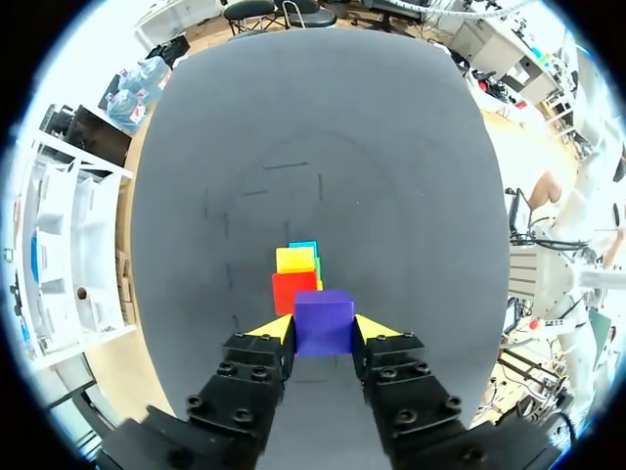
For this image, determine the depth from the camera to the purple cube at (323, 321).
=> 94 mm
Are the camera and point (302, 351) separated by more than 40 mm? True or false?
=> True
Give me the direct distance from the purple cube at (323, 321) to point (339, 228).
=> 172 mm
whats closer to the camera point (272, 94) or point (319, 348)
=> Point (319, 348)
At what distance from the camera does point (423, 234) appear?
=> 258 mm
